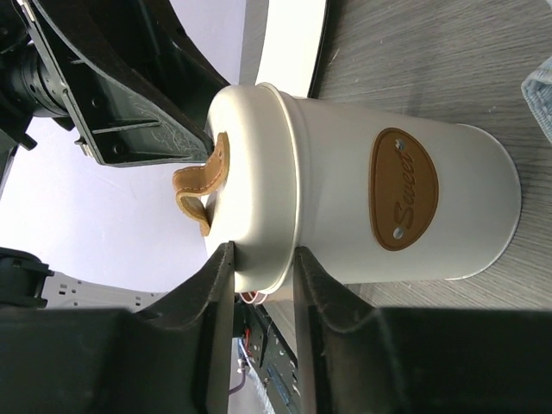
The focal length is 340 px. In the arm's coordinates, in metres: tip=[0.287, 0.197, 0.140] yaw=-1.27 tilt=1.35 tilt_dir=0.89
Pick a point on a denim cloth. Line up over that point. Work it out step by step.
Denim cloth: at (537, 85)
Where the gripper would land: (489, 246)
Gap right in the image ≈ 0.064 m
Gap up in the image ≈ 0.063 m
Image right, in the arm's axes = (cos(yaw), sin(yaw)) = (cos(-1.27), sin(-1.27)) = (0.296, -0.955)
Image up, in the arm's axes = (-sin(yaw), cos(yaw)) = (0.955, 0.296)
Move = gap right × image right + gap up × image up = 0.064 × (0.296, -0.955) + 0.063 × (0.955, 0.296) = (0.079, -0.042) m
Target = tip + move = (0.287, 0.197) + (0.079, -0.042) = (0.366, 0.155) m
Distance to move = √(0.079² + (-0.042)²) = 0.089 m
Lined up already (within 0.02 m)? 0.089 ≥ 0.02, so no
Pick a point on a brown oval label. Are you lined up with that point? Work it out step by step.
Brown oval label: at (403, 176)
Where the gripper would land: (489, 246)
Gap right in the image ≈ 0.023 m (measured parallel to the ground, though from here the point appears left of the landing spot)
Gap up in the image ≈ 0.034 m
Image right, in the arm's axes = (cos(yaw), sin(yaw)) = (cos(-1.27), sin(-1.27)) = (0.296, -0.955)
Image up, in the arm's axes = (-sin(yaw), cos(yaw)) = (0.955, 0.296)
Move = gap right × image right + gap up × image up = 0.023 × (0.296, -0.955) + 0.034 × (0.955, 0.296) = (0.039, -0.012) m
Target = tip + move = (0.287, 0.197) + (0.039, -0.012) = (0.326, 0.185) m
Distance to move = √(0.039² + (-0.012)²) = 0.041 m
Lined up (within 0.02 m)? 0.041 ≥ 0.02, so no
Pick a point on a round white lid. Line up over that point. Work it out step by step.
Round white lid: at (254, 210)
Where the gripper would land: (489, 246)
Gap right in the image ≈ 0.019 m (measured parallel to the ground, though from here the point appears left of the landing spot)
Gap up in the image ≈ 0.016 m
Image right, in the arm's axes = (cos(yaw), sin(yaw)) = (cos(-1.27), sin(-1.27)) = (0.296, -0.955)
Image up, in the arm's axes = (-sin(yaw), cos(yaw)) = (0.955, 0.296)
Move = gap right × image right + gap up × image up = 0.019 × (0.296, -0.955) + 0.016 × (0.955, 0.296) = (0.021, -0.013) m
Target = tip + move = (0.287, 0.197) + (0.021, -0.013) = (0.308, 0.184) m
Distance to move = √(0.021² + (-0.013)²) = 0.025 m
Lined up already (within 0.02 m)? 0.025 ≥ 0.02, so no
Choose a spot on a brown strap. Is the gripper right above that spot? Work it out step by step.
Brown strap: at (192, 181)
Where the gripper would land: (489, 246)
Gap right in the image ≈ -0.016 m
Gap up in the image ≈ 0.031 m
Image right, in the arm's axes = (cos(yaw), sin(yaw)) = (cos(-1.27), sin(-1.27)) = (0.296, -0.955)
Image up, in the arm's axes = (-sin(yaw), cos(yaw)) = (0.955, 0.296)
Move = gap right × image right + gap up × image up = -0.016 × (0.296, -0.955) + 0.031 × (0.955, 0.296) = (0.025, 0.024) m
Target = tip + move = (0.287, 0.197) + (0.025, 0.024) = (0.312, 0.221) m
Distance to move = √(0.025² + 0.024²) = 0.035 m
Lined up (within 0.02 m)? 0.035 ≥ 0.02, so no
